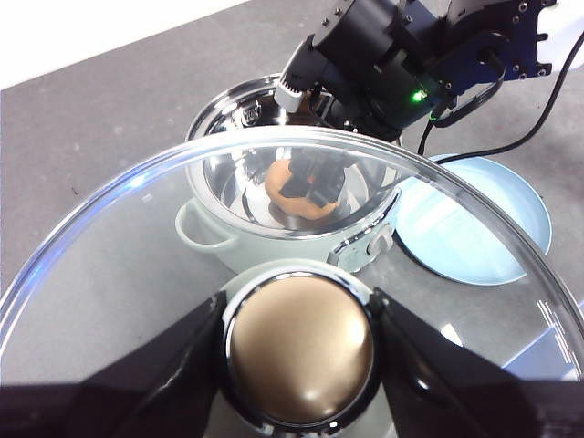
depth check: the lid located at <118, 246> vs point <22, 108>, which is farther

My answer is point <22, 108>.

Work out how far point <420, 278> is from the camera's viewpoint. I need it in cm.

Estimated at 51.3 cm.

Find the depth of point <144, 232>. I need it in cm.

It's about 56.2 cm away.

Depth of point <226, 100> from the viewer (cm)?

It's about 50.0 cm away.

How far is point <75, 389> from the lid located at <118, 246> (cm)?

Estimated: 53.8 cm.

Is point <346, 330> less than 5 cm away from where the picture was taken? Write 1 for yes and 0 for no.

0

